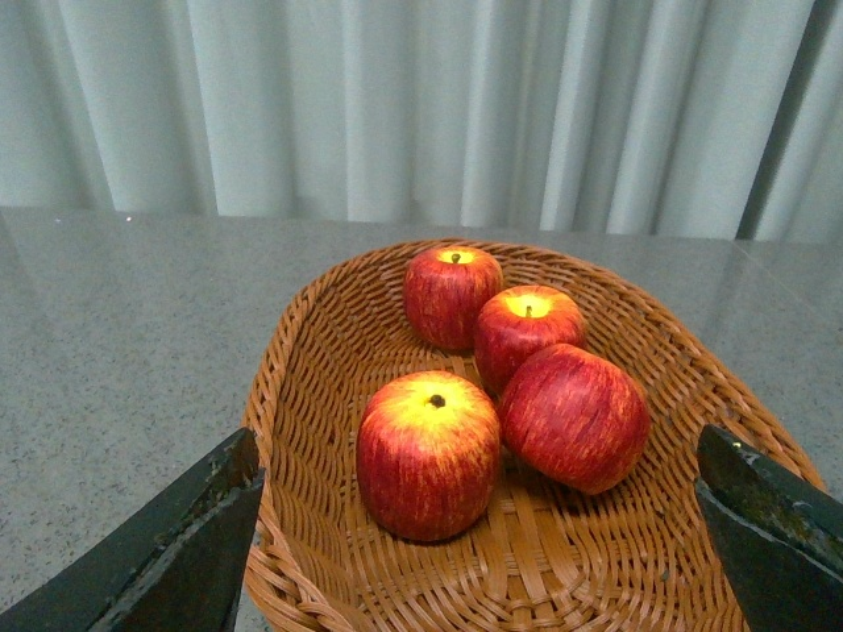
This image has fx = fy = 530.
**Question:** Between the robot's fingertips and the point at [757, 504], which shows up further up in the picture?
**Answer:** the robot's fingertips

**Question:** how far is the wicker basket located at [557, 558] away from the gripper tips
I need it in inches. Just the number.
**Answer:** 6.6

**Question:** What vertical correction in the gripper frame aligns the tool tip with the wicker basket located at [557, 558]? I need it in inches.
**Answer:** down: 5.6

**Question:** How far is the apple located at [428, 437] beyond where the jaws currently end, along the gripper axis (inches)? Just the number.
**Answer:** 3.5

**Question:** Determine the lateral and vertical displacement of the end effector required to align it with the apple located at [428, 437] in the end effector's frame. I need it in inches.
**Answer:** left: 0.3, down: 3.3

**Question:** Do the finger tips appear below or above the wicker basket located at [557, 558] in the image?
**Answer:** above

